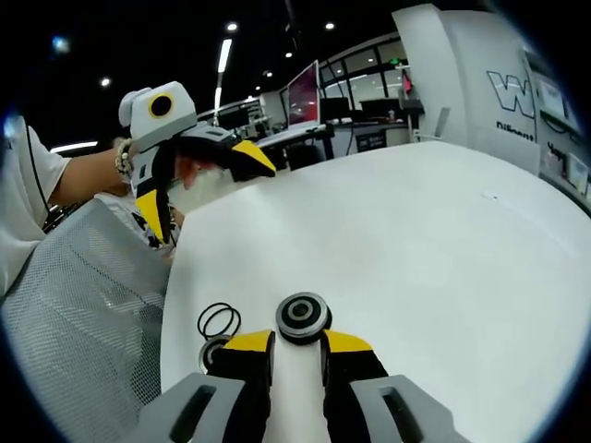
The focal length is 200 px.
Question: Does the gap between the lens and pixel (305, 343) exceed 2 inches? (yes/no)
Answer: Yes

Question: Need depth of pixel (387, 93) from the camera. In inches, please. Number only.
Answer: 82.0

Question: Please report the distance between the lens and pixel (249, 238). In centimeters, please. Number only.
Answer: 28.4

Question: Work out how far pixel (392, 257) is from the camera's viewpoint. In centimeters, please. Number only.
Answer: 18.8

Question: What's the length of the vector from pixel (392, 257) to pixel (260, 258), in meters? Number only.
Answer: 0.155

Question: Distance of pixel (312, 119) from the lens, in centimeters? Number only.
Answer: 54.5

